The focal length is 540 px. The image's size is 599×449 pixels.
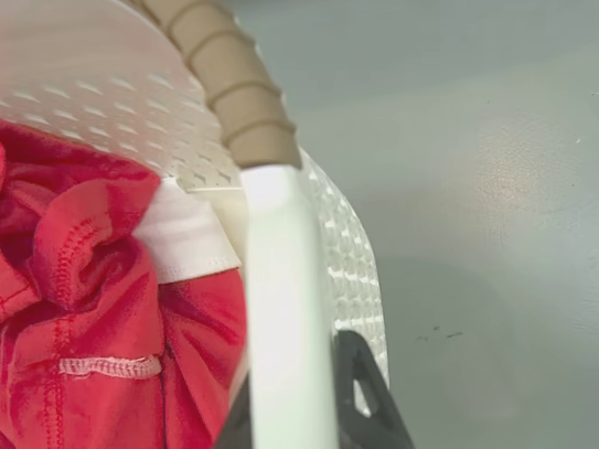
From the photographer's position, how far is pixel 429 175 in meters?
0.422

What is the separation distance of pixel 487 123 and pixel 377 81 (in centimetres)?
9.0

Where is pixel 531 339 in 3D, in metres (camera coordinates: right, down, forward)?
(0.169, 0.082, 0.375)

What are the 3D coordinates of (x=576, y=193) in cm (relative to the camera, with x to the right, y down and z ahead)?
(19.6, -2.3, 37.9)

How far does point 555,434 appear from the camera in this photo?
14.00 inches

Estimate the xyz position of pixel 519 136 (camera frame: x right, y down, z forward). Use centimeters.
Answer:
(16.0, -6.4, 40.1)

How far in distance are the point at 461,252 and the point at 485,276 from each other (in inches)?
1.02

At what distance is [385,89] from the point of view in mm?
439

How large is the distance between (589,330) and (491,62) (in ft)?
0.684

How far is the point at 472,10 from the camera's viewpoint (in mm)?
428

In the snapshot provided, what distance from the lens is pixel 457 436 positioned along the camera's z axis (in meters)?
0.387

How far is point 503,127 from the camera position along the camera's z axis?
40.6cm

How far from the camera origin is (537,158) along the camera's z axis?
0.394 m

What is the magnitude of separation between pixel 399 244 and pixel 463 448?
0.167 meters

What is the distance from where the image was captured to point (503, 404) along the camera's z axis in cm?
37.6

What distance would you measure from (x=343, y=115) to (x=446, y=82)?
0.268 ft

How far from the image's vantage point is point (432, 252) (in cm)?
41.4
